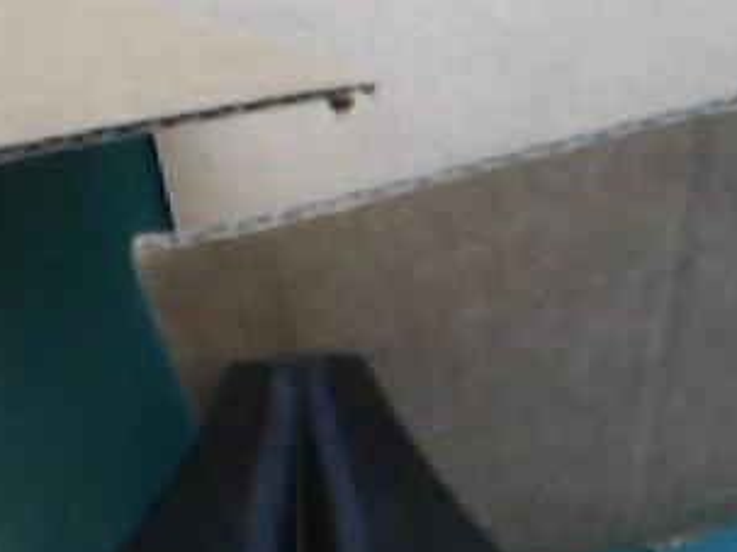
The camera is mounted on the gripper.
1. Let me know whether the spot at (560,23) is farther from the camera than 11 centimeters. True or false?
True.
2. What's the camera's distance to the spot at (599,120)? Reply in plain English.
The distance between the camera and the spot at (599,120) comes out to 18.1 centimeters.
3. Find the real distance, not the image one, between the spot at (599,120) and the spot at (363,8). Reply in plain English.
A string stretched from the spot at (599,120) to the spot at (363,8) would measure 3.9 centimeters.
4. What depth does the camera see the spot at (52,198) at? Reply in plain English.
The distance between the camera and the spot at (52,198) comes out to 17.7 centimeters.
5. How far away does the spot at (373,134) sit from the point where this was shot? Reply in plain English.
The spot at (373,134) is at a depth of 17.9 centimeters.
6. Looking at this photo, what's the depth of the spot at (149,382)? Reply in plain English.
Measured from the camera, the spot at (149,382) is 17.7 centimeters away.
